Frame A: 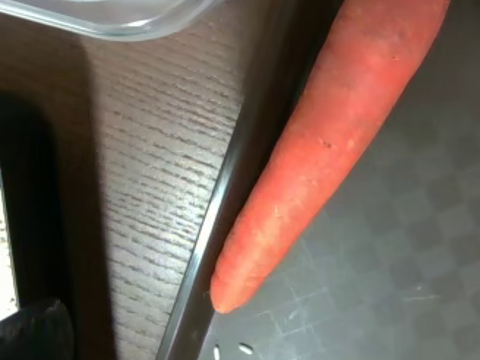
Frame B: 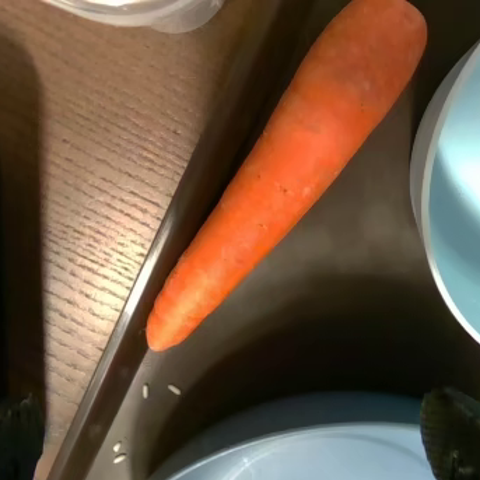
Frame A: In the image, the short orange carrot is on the right.
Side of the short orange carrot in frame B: right.
